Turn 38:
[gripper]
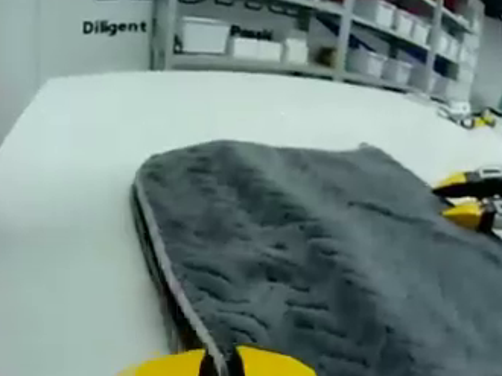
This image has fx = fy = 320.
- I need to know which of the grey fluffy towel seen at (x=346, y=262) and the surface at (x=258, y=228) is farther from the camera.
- The surface at (x=258, y=228) sits farther back.
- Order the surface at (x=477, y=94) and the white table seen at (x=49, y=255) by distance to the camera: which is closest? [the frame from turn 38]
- I'd say the white table seen at (x=49, y=255).
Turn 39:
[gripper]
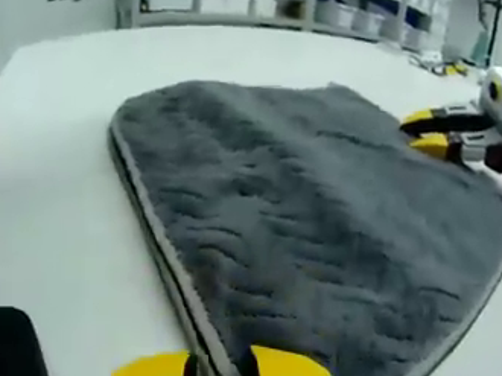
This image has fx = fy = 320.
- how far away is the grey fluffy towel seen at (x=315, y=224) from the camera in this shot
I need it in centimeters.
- It's roughly 19.3 centimeters from the lens.
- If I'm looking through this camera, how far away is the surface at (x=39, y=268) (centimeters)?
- Close to 14.9 centimeters.
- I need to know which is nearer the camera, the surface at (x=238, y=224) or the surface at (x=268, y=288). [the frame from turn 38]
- Should be the surface at (x=268, y=288).
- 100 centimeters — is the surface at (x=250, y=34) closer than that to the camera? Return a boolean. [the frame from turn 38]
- false
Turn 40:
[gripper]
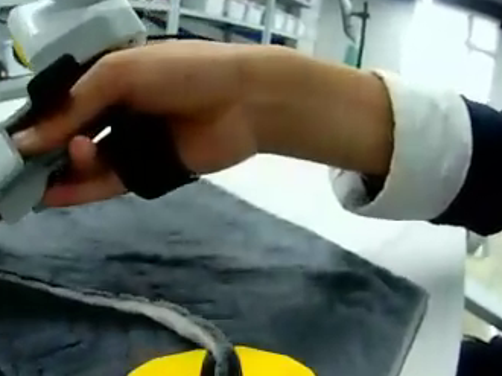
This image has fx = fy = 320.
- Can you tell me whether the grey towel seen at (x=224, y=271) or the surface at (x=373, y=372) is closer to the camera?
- I'd say the surface at (x=373, y=372).
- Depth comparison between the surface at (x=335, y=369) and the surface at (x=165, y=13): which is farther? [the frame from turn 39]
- The farther one is the surface at (x=165, y=13).
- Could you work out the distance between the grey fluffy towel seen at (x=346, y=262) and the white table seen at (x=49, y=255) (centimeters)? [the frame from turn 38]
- Straight line: 20.6 centimeters.
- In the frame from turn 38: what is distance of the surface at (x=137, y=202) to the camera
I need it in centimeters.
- The surface at (x=137, y=202) sits about 26.2 centimeters away.
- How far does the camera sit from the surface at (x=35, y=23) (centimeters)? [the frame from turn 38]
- Somewhere near 173.5 centimeters.
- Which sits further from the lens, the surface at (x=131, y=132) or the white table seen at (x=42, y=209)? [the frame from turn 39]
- Farther: the surface at (x=131, y=132)
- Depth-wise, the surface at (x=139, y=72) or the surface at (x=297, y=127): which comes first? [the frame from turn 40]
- the surface at (x=139, y=72)
